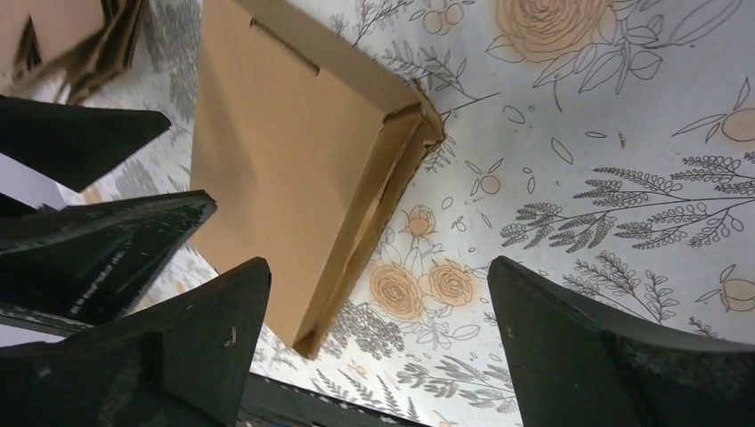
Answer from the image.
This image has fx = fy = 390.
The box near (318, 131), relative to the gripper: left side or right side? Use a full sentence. In the photo, the box near (318, 131) is found to the left of the gripper.
